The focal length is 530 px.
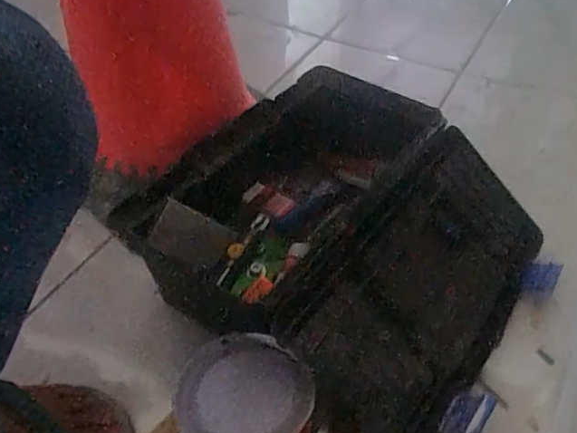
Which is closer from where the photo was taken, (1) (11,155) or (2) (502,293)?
(1) (11,155)

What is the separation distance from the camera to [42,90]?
1.076ft

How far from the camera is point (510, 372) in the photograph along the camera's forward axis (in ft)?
1.876

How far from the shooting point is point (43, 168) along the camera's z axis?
0.356 m

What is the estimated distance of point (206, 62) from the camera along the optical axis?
0.689m

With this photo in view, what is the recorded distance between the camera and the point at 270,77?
126.1 centimetres

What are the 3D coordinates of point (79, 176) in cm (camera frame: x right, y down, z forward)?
(-13.3, -2.5, 35.6)

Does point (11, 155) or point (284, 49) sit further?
point (284, 49)

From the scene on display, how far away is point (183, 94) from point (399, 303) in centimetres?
38.4

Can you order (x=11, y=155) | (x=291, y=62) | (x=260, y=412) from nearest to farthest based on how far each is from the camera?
(x=11, y=155), (x=260, y=412), (x=291, y=62)

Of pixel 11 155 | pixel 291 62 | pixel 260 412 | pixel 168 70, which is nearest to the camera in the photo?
pixel 11 155

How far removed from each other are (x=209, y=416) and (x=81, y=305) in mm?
269

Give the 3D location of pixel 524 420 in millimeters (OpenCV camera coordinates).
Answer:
(256, 222, 543)

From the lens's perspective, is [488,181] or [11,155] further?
[488,181]

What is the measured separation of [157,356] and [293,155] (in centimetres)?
30.7

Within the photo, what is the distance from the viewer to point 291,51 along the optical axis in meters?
1.201

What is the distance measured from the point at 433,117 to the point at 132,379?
48.0 centimetres

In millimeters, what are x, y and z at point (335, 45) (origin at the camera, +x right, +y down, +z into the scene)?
(101, -359, 1139)

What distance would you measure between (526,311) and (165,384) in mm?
434

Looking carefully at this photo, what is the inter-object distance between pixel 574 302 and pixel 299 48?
804 mm

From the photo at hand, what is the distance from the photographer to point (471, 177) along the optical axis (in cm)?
66.1

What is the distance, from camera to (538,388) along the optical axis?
566mm

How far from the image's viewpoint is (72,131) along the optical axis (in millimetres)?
341
